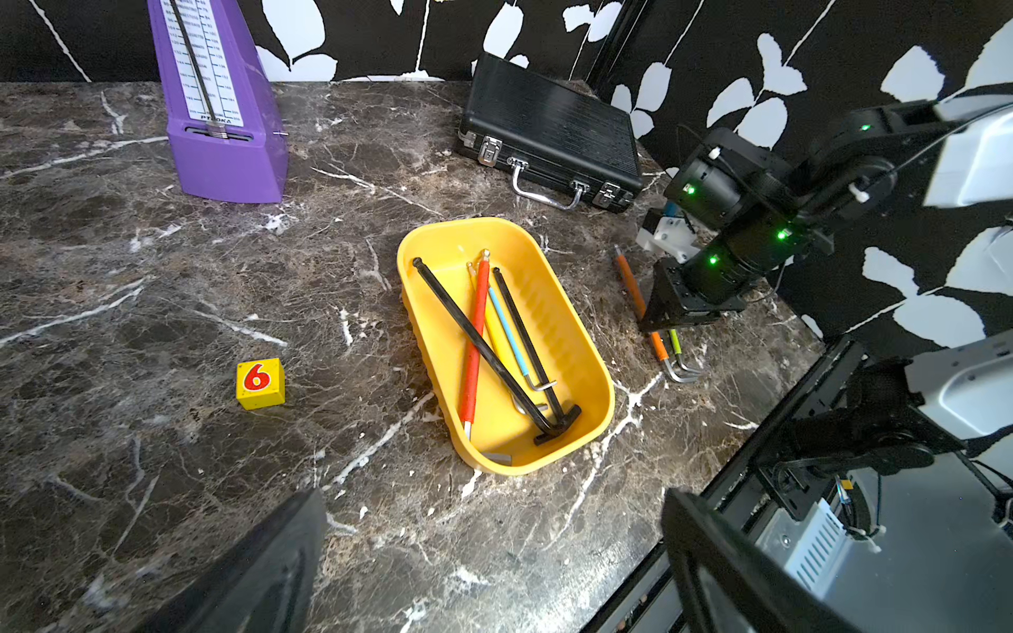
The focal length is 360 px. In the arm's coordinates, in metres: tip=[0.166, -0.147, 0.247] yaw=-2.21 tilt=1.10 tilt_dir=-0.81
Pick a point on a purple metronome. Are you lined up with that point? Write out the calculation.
Purple metronome: at (227, 133)
Where the gripper would land, going straight down: (407, 547)
Gap right in the picture ~ -0.225 m
Gap up in the picture ~ 0.320 m
Picture right, in the arm's axes = (cos(yaw), sin(yaw)) = (cos(-2.21), sin(-2.21)) = (-0.597, -0.803)
Picture up, in the arm's axes = (-sin(yaw), cos(yaw)) = (0.803, -0.597)
Move = gap right * picture right + gap up * picture up = -0.225 * (-0.597, -0.803) + 0.320 * (0.803, -0.597) = (0.391, -0.010) m
New position = tip + move = (0.166, -0.147) + (0.391, -0.010) = (0.557, -0.157) m
Length of the move = sqrt(0.391**2 + (-0.010)**2) = 0.391 m
Lined up (within 0.02 m)? 0.391 >= 0.02, so no
